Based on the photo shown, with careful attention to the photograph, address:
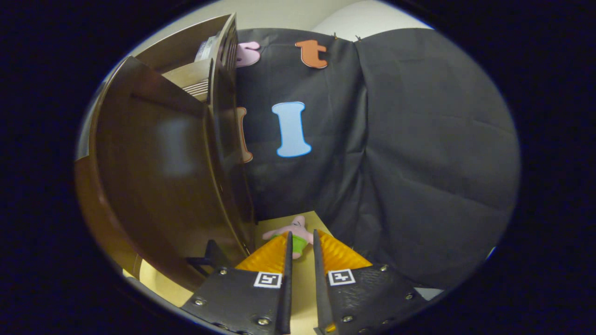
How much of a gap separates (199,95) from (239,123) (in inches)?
14.55

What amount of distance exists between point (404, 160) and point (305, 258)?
685mm

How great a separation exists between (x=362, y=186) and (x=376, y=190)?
0.13 meters

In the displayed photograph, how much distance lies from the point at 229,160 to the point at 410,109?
794 mm

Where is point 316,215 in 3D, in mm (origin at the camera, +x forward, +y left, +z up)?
(793, -98, -281)

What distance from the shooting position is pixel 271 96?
0.64 meters

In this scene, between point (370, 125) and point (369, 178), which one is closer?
point (370, 125)

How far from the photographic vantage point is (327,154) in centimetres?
79.8

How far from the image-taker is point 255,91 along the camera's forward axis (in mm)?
611

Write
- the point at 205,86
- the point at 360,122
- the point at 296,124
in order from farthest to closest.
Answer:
the point at 360,122 > the point at 296,124 > the point at 205,86

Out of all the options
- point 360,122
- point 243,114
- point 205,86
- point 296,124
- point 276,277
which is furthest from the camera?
point 360,122

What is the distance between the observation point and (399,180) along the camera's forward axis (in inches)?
26.07

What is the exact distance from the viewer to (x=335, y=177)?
897mm

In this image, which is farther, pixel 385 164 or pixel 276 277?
pixel 385 164

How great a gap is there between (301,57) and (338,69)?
0.24m

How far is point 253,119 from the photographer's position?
647 millimetres

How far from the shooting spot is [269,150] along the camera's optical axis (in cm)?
71.1

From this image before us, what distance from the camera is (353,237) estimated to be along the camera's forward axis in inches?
43.91

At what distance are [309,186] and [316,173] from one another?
0.09m

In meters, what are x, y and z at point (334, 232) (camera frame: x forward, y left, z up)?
(1.039, -0.276, -0.541)

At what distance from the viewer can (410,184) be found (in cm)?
59.5

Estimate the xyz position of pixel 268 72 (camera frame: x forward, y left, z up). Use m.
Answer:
(0.596, 0.156, 0.572)

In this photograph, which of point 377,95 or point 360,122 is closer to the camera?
point 377,95
